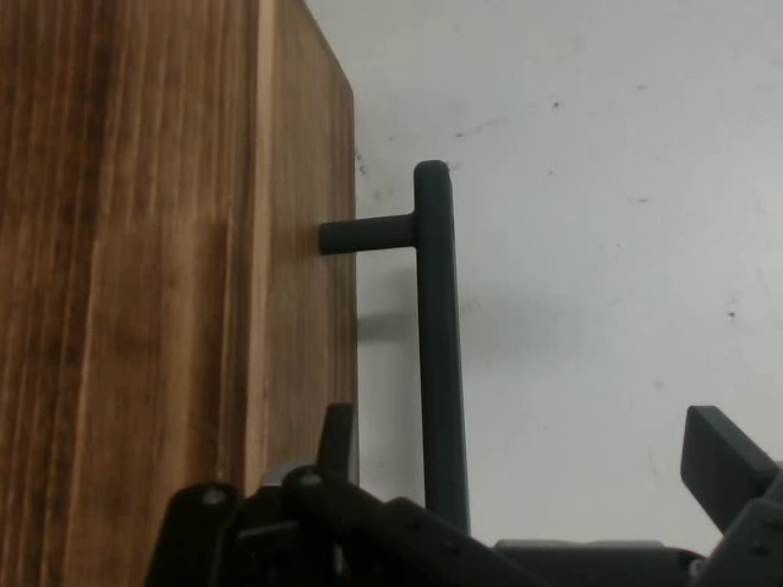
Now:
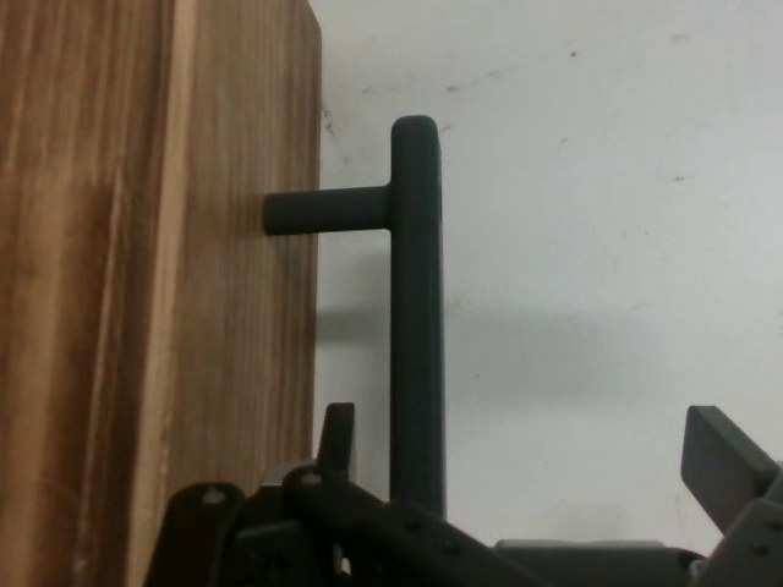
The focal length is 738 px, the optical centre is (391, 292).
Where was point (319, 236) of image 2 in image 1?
[357, 255]
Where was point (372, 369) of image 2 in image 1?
[404, 360]
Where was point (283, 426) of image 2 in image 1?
[337, 402]
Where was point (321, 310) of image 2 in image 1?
[361, 313]
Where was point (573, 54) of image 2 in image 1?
[555, 104]
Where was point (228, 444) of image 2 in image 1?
[302, 408]
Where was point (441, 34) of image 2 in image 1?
[448, 92]
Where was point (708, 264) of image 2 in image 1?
[667, 266]
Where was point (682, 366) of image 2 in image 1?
[649, 347]
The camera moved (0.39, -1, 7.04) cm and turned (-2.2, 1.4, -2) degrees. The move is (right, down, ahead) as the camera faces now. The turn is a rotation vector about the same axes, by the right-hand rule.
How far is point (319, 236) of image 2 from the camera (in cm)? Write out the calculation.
Same point in image 1: (357, 255)
Lens distortion: small
With the camera's turn undone = (357, 255) rotated by (2.2, -1.4, 2) degrees = (341, 225)
Shift in x = 341 - 319 = 22 px
Pixels from centre = 341 - 391 = -50 px
Depth = (focal length · move right - pixels from centre · move ahead) / shift = (738 · 0.39 - (-50) · 7.04) / 22 = (287.82 - (-352)) / 22 = 639.82 / 22 = 29.1 cm
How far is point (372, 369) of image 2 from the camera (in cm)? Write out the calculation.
Same point in image 1: (404, 360)
Lens distortion: small
With the camera's turn undone = (404, 360) rotated by (2.2, -1.4, 2) degrees = (384, 332)
Shift in y = 332 - 369 = -37 px
Pixels from centre = 332 - 292 = 40 px
Depth = (focal length · move down - pixels from centre · move ahead) / shift = (738 · (-1) - 40 · 7.04) / (-37) = (-738 - 281.6) / (-37) = -1019.6 / (-37) = 27.6 cm
